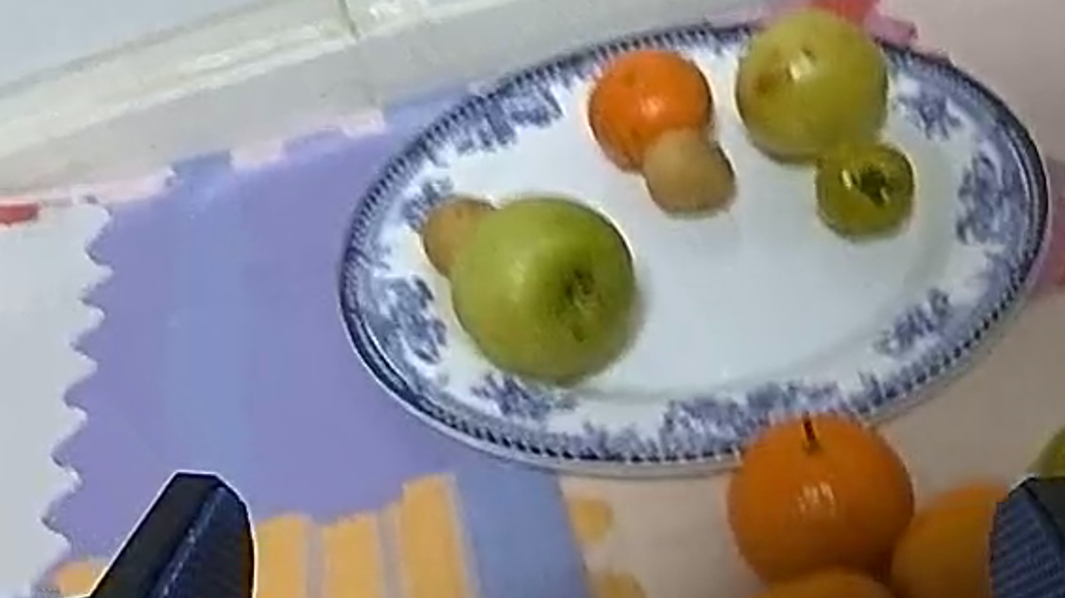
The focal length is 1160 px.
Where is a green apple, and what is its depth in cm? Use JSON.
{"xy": [542, 277], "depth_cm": 29.3}
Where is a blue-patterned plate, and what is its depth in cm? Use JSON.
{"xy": [774, 320], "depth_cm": 31.9}
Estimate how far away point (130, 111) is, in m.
0.419
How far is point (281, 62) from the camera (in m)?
0.426
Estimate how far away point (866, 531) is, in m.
0.227
